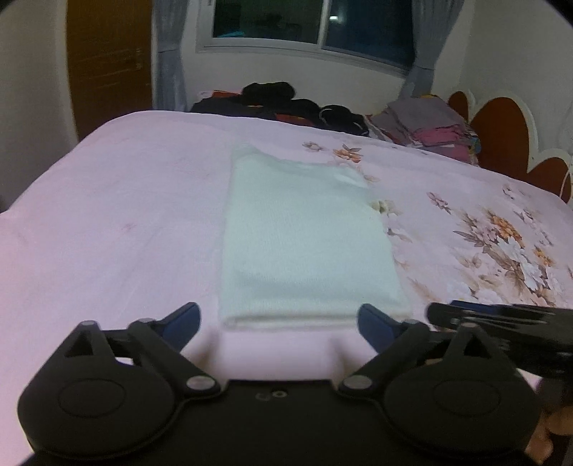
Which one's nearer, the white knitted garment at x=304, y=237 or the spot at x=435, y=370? The spot at x=435, y=370
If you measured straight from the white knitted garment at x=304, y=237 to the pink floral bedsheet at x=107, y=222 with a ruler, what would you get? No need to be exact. About 24 centimetres
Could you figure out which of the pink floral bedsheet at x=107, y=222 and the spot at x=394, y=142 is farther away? The spot at x=394, y=142
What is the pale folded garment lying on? A bed with a floral sheet
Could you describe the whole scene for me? This is a bedroom with a large bed covered in a pale sheet with a floral pattern, and a light-coloured piece of fabric spread out in the middle. Dark items and a pile of folded cloths sit at the far side of the bed, below a window with grey curtains. Black gripper fingers reach in from the bottom, and part of a hand shows at the right edge.
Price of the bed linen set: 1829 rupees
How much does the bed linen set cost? The bed linen set costs 1829 rupees.
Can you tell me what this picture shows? A pale piece of fabric is laid out flat on a bed, with black gripper fingers at the bottom of the view.
